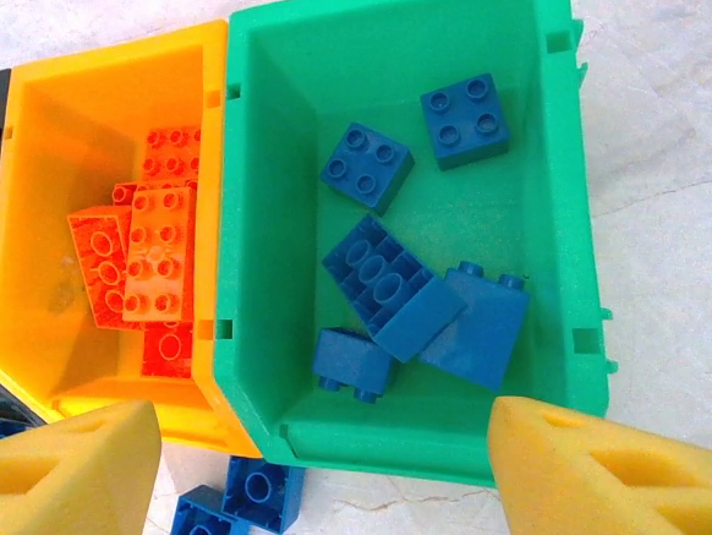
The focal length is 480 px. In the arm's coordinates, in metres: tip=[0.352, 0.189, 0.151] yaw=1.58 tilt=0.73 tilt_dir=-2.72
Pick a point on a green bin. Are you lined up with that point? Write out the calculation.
Green bin: at (283, 192)
Spot straight below the gripper: (420, 376)
Error right in the image ≈ -0.047 m
Error up in the image ≈ 0.077 m
Image right, in the arm's axes = (cos(yaw), sin(yaw)) = (cos(1.58), sin(1.58)) = (-0.009, 1.000)
Image up, in the arm's axes = (-sin(yaw), cos(yaw)) = (-1.000, -0.009)
Move = error right · image right + error up · image up = -0.047 · (-0.009, 1.000) + 0.077 · (-1.000, -0.009) = (-0.077, -0.048) m
Goal = tip + move = (0.352, 0.189) + (-0.077, -0.048) = (0.275, 0.141) m
Distance to move = √((-0.077)² + (-0.048)²) = 0.091 m
Lined up (within 0.02 m)? 0.091 ≥ 0.02, so no
